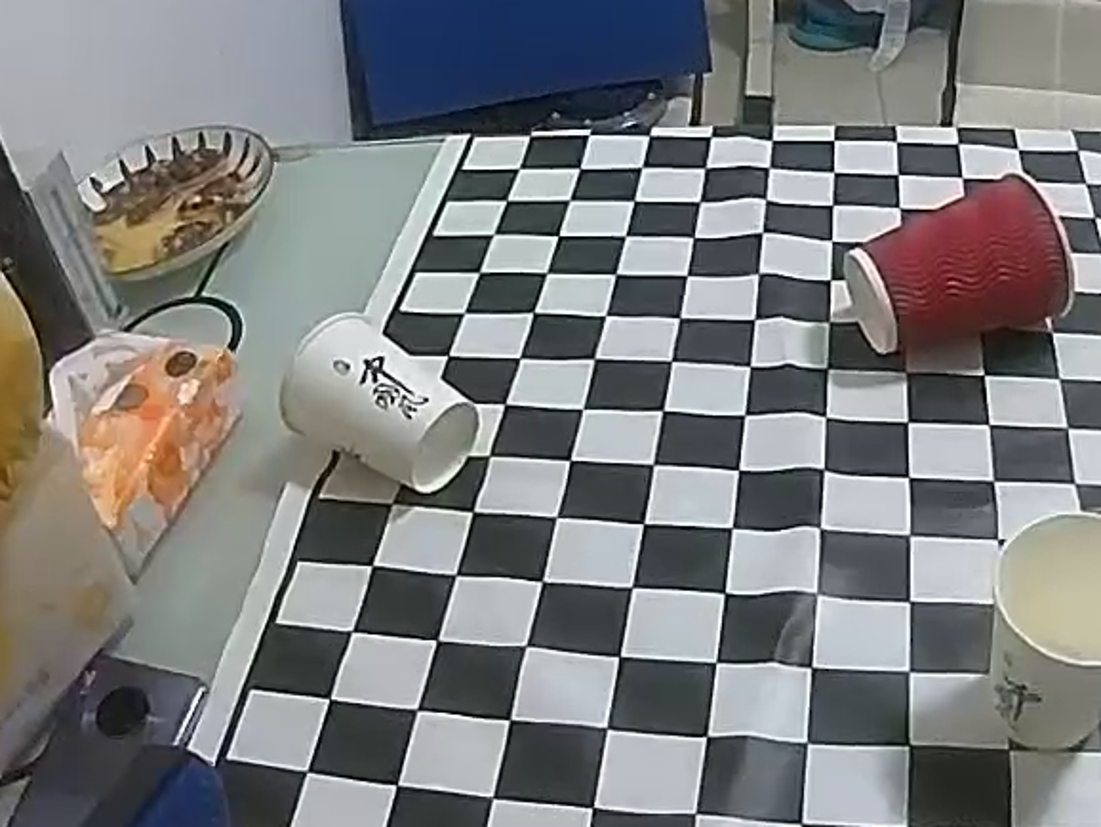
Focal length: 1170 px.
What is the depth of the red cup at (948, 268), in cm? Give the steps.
Physical size ≈ 7.4 cm
Edges: (935, 208), (964, 340)
Apparent size = √((964 - 935)² + (340 - 208)²) = 135 px
Distance from the camera = focal length × physical size / apparent size = 1170 × 7.4 / 135 = 64.1 cm
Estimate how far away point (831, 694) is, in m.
0.507
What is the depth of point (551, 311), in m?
0.704
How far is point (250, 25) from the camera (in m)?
1.112
